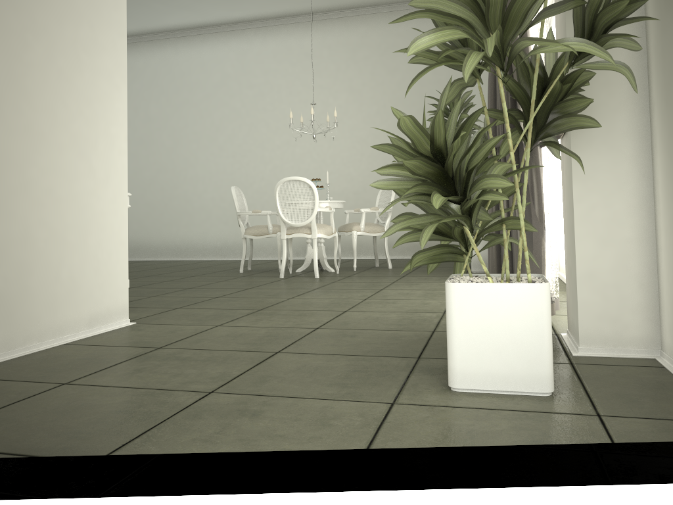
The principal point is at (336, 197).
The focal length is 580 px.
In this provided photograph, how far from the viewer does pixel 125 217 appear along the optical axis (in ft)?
11.1

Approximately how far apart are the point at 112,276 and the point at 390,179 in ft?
6.75

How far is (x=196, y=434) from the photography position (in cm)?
155

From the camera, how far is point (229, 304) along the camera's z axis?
4.13 meters

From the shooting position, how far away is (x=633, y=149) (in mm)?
2346

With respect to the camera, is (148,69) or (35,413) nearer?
(35,413)

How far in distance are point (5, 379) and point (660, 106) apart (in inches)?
105

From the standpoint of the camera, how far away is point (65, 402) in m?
1.87

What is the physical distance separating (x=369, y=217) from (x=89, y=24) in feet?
21.0

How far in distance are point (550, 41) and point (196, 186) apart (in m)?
8.94

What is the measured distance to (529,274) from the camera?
1.90 m

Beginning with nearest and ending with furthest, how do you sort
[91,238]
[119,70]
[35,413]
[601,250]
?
[35,413]
[601,250]
[91,238]
[119,70]

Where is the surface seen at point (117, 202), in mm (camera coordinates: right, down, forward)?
(-1255, 30, 3332)

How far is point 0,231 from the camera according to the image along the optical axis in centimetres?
254

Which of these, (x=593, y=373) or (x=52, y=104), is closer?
(x=593, y=373)

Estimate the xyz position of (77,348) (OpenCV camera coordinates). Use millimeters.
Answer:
(-1214, 708, 2717)

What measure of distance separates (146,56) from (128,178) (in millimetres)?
2204

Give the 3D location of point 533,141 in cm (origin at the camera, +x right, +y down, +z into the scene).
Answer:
(73, -21, 215)

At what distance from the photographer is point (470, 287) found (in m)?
1.88

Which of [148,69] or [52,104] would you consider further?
[148,69]

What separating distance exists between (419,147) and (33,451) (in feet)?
4.39

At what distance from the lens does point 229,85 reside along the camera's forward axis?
9.89m

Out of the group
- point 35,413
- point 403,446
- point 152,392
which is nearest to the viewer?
point 403,446
